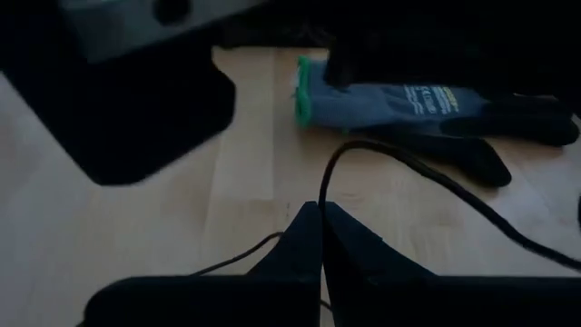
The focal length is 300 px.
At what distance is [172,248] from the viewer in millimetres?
176

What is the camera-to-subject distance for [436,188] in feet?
0.713

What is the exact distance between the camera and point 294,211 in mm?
198

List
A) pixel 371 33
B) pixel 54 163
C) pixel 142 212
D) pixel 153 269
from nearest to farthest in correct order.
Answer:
pixel 371 33, pixel 153 269, pixel 142 212, pixel 54 163

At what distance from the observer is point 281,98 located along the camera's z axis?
282 millimetres

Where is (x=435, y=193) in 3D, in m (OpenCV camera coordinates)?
(0.104, 0.021, 0.213)

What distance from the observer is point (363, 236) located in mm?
76

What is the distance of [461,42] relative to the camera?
0.075 meters

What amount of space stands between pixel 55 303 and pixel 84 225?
0.154ft

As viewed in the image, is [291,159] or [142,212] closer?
[142,212]

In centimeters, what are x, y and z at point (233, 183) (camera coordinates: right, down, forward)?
(-4.2, 1.4, 21.1)

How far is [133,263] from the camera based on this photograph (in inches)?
6.62

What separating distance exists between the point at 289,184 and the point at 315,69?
106 millimetres

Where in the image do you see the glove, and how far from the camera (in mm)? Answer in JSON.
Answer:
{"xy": [409, 104], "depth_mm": 247}

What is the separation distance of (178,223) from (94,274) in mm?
51

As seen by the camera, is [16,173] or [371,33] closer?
[371,33]

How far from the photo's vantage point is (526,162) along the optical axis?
0.789 feet

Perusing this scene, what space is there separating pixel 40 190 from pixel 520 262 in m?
0.317
